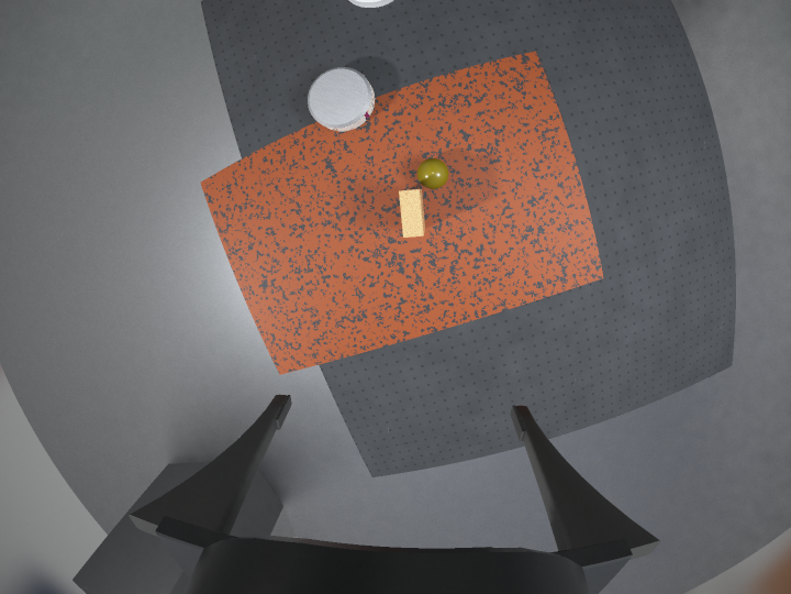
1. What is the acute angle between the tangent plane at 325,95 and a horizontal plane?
Around 0°
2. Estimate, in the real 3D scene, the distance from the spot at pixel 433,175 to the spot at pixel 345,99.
Around 0.15 meters
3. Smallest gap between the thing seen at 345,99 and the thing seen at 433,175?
Around 0.10 meters
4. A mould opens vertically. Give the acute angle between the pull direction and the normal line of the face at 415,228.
Around 0°
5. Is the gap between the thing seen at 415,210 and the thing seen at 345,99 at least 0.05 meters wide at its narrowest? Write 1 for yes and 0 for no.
1
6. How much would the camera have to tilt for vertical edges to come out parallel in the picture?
Around 72°
